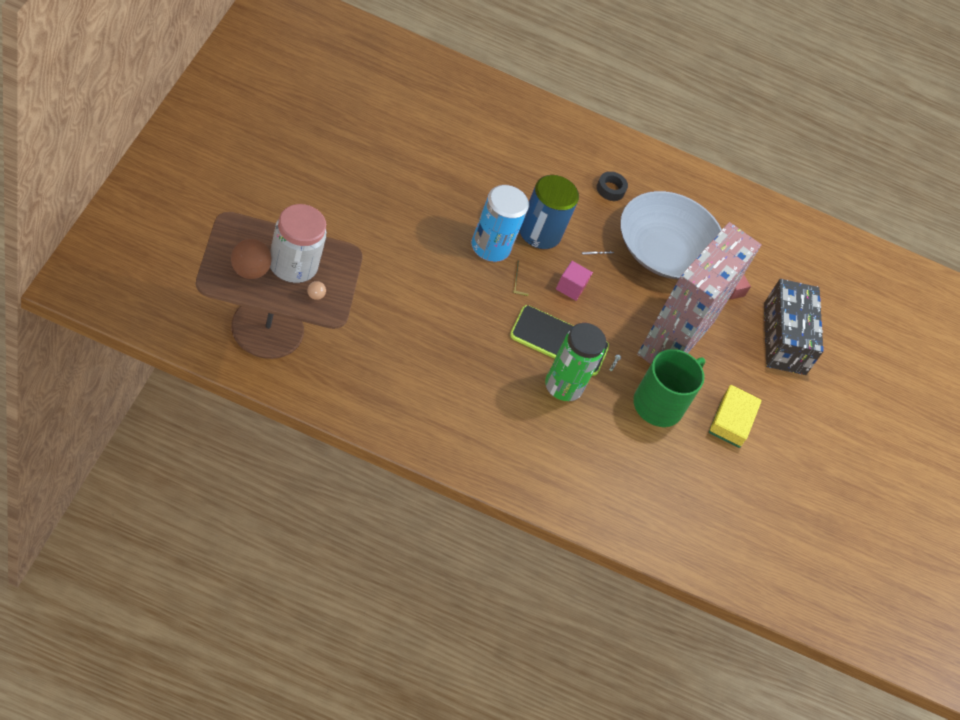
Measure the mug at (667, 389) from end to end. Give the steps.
Physical size ~ 12.1 cm
Edge pixels: (649, 422), (688, 354)
Size in pixels = sqrt((688 - 649)**2 + (422 - 354)**2) = 78 px
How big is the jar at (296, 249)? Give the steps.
Physical size ~ 11.3 cm
Edge pixels: (289, 281), (306, 205)
Size in pixels = sqrt((306 - 289)**2 + (281 - 205)**2) = 78 px
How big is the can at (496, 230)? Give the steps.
Physical size ~ 13.1 cm
Edge pixels: (485, 259), (514, 187)
Size in pixels = sqrt((514 - 485)**2 + (259 - 187)**2) = 78 px
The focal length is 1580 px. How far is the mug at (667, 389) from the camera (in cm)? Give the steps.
Depth = focal length * physical size / size in pixels = 1580 * 12.1 / 78 = 245.1 cm
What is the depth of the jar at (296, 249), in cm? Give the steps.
Depth = focal length * physical size / size in pixels = 1580 * 11.3 / 78 = 228.9 cm
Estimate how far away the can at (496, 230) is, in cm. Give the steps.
Depth = focal length * physical size / size in pixels = 1580 * 13.1 / 78 = 265.4 cm
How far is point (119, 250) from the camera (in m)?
2.404
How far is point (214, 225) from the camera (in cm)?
227.7
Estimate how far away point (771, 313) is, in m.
2.603
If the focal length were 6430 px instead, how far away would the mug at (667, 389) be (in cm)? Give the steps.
Depth = focal length * physical size / size in pixels = 6430 * 12.1 / 78 = 997.5 cm
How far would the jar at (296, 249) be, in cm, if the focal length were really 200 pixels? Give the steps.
Depth = focal length * physical size / size in pixels = 200 * 11.3 / 78 = 29.0 cm
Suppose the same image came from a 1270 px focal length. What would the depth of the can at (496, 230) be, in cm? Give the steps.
Depth = focal length * physical size / size in pixels = 1270 * 13.1 / 78 = 213.3 cm
